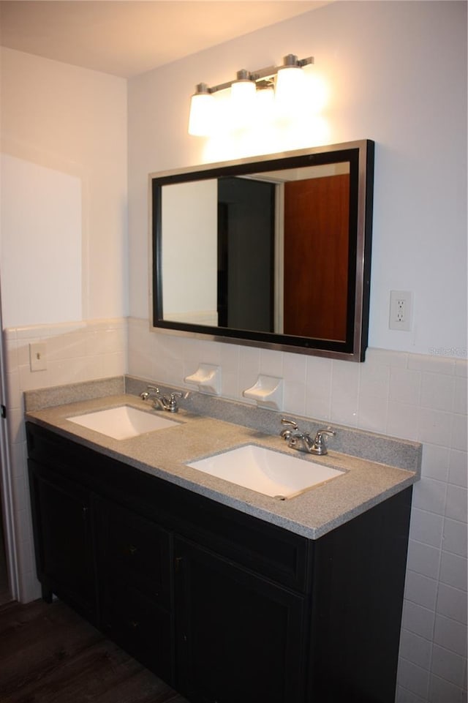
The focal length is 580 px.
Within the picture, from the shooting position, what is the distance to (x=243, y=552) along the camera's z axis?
1.58 meters

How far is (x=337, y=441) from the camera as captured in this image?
1925mm

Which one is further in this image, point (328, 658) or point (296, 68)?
point (296, 68)

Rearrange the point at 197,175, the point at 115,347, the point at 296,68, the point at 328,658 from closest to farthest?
1. the point at 328,658
2. the point at 296,68
3. the point at 197,175
4. the point at 115,347

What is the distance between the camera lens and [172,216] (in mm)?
2426

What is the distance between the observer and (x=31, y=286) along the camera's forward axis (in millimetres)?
2379

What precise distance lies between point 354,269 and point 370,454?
591mm

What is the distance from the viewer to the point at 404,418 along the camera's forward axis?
1769 mm

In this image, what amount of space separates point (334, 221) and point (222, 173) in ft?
1.84

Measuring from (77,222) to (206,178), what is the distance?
625 millimetres

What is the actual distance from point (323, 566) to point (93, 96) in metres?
2.12

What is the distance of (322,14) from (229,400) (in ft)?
4.50

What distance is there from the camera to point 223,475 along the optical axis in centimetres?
194

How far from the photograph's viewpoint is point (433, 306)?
1669mm

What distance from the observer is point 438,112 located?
1602mm

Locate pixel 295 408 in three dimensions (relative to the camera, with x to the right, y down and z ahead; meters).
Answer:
(0.22, 0.20, 2.07)

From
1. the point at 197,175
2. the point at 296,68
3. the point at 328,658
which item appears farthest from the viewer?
the point at 197,175

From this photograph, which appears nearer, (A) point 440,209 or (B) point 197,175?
(A) point 440,209

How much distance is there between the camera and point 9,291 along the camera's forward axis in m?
2.32

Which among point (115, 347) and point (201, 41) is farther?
point (115, 347)

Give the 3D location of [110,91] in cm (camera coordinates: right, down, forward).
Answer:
(-55, -115, 254)

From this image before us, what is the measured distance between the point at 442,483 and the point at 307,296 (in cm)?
72

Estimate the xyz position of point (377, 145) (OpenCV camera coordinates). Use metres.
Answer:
(0.44, -0.63, 1.75)
